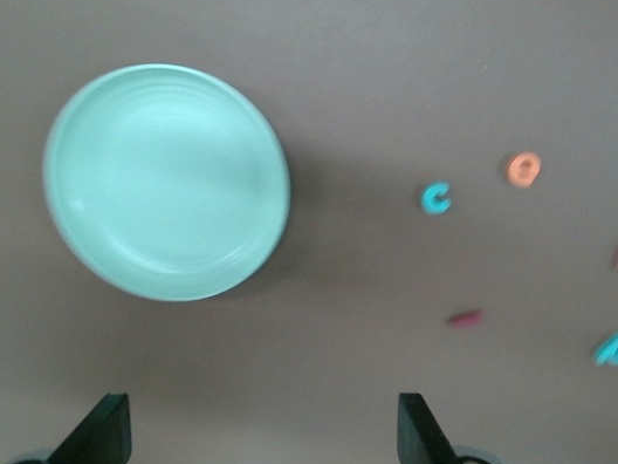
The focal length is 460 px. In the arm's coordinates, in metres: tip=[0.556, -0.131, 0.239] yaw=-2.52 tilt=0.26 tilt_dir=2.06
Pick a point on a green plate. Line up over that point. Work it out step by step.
Green plate: at (167, 183)
Where the gripper would land: (291, 204)
Offset right in the picture ≈ -0.105 m
Offset up in the picture ≈ 0.022 m
Picture right, in the arm's axes = (cos(yaw), sin(yaw)) = (cos(-2.52), sin(-2.52)) = (-0.813, -0.582)
Picture up, in the arm's axes = (-sin(yaw), cos(yaw)) = (0.582, -0.813)
Move = offset right × picture right + offset up × picture up = -0.105 × (-0.813, -0.582) + 0.022 × (0.582, -0.813) = (0.098, 0.043) m
Target = tip + move = (0.556, -0.131) + (0.098, 0.043) = (0.654, -0.088) m
Distance to move = √(0.098² + 0.043²) = 0.107 m
Lined up before moving (within 0.02 m)? 0.107 ≥ 0.02, so no
